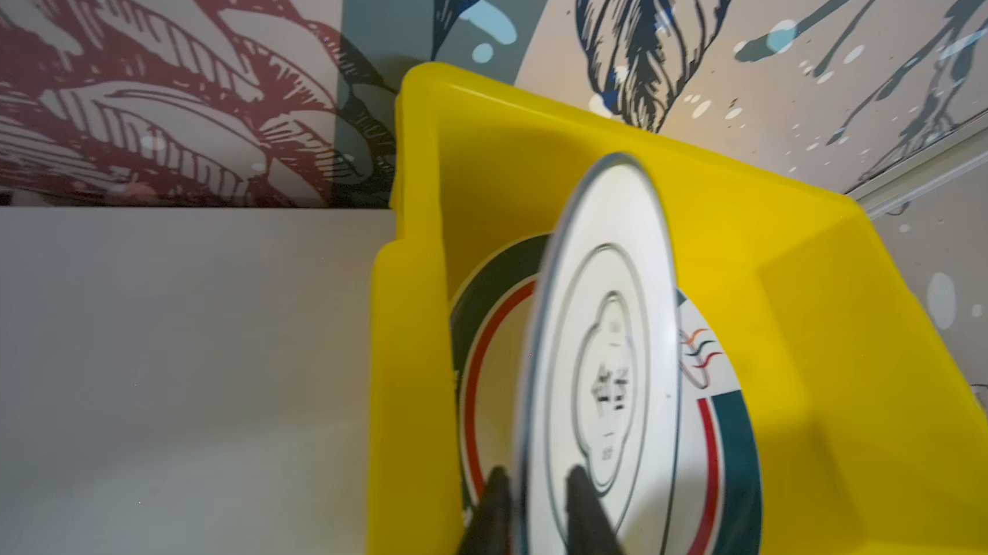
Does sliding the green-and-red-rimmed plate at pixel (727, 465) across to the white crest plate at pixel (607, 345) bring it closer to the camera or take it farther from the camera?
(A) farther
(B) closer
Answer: B
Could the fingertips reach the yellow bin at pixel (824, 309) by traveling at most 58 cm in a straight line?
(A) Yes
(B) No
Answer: A
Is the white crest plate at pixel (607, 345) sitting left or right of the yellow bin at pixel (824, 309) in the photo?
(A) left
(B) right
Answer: A
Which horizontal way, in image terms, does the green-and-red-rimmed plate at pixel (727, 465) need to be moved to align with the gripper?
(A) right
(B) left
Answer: B
